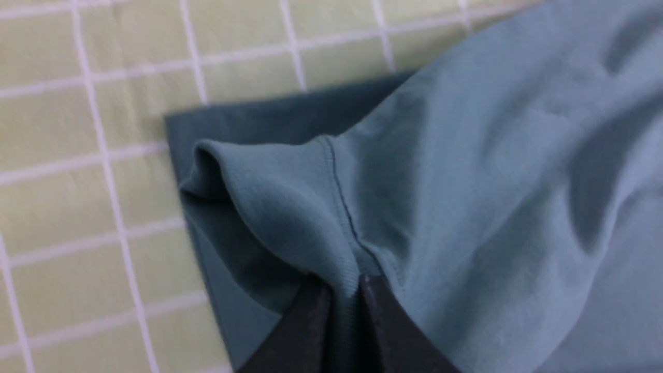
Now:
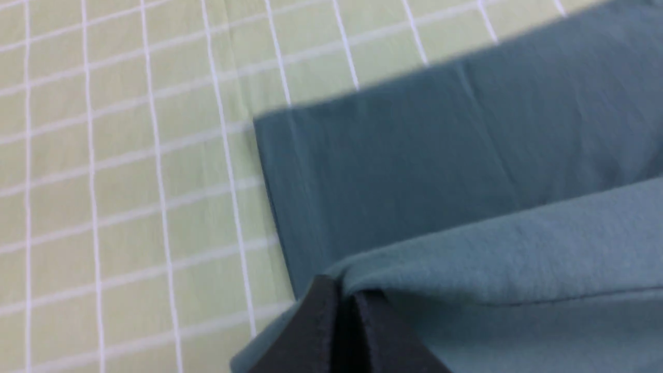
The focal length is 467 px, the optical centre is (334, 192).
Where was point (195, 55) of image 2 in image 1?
[49, 36]
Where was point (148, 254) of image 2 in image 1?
out of view
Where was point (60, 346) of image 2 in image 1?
out of view
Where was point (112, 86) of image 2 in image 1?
out of view
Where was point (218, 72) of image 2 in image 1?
[93, 70]
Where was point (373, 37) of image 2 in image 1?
[332, 43]
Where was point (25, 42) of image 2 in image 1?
out of view
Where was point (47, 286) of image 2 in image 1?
out of view
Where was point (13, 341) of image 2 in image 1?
out of view
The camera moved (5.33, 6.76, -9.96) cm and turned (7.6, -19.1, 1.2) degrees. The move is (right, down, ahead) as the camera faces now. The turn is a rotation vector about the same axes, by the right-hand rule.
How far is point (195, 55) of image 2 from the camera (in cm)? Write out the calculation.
Match in image 1: (49, 36)
Lens distortion: small
Without the rotation = (49, 36) rotated by (-7.6, 19.1, -1.2) degrees = (236, 121)
Disparity in y = 121 - 55 = 66 px
Pixels from centre = 121 - 192 = -71 px
Depth = (focal length * move down - pixels from centre * move ahead) / disparity = (467 * 6.76 - (-71) * (-9.96)) / 66 = (3156.92 - 707.16) / 66 = 2449.76 / 66 = 37.1 cm
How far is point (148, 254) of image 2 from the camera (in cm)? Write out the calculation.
Match in image 1: out of view, so can't triangulate
Depth: about 32.0 cm
